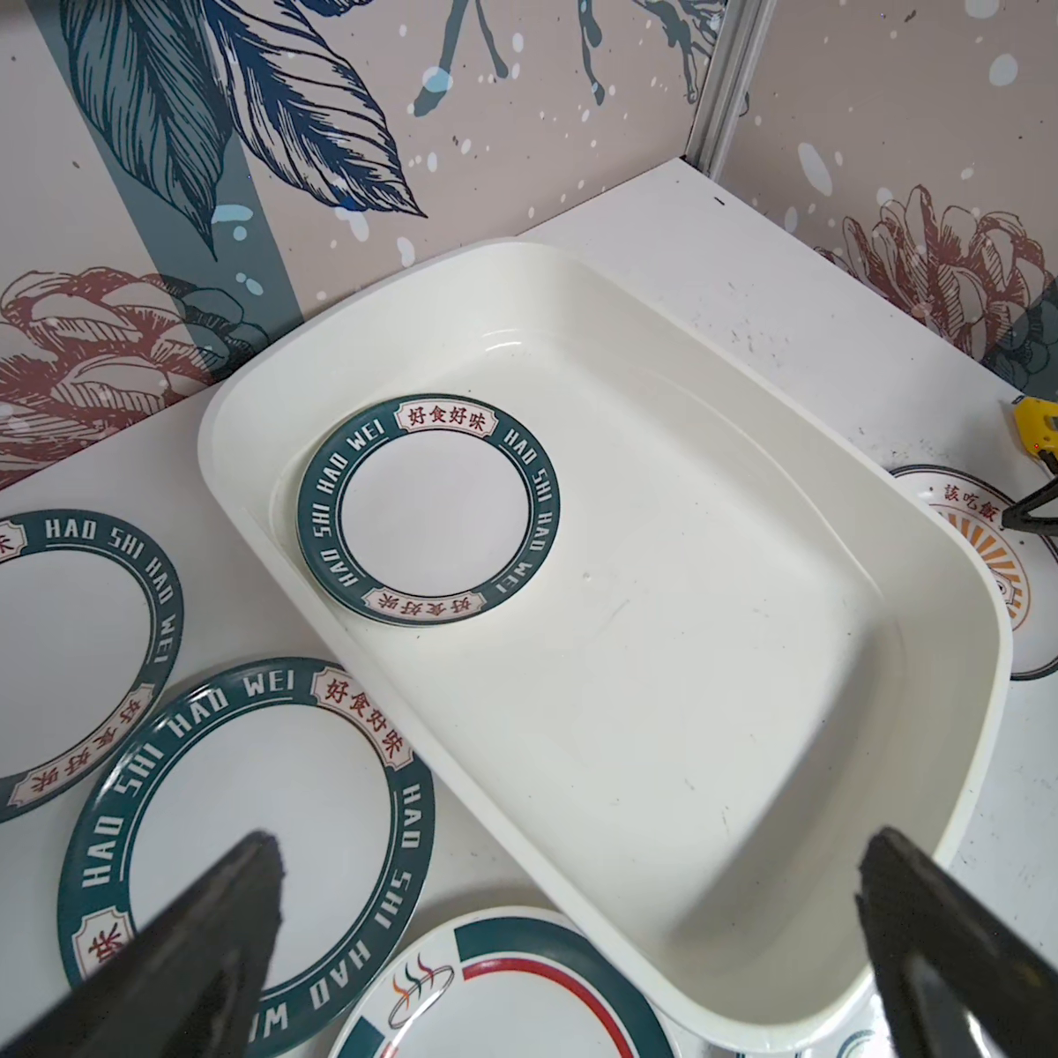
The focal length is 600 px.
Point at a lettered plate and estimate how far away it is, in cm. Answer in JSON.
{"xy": [270, 751], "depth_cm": 34.4}
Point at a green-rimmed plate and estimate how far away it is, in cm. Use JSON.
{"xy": [428, 494], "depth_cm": 43.6}
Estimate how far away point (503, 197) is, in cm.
61.1
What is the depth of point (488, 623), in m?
0.41
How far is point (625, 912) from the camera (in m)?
0.33
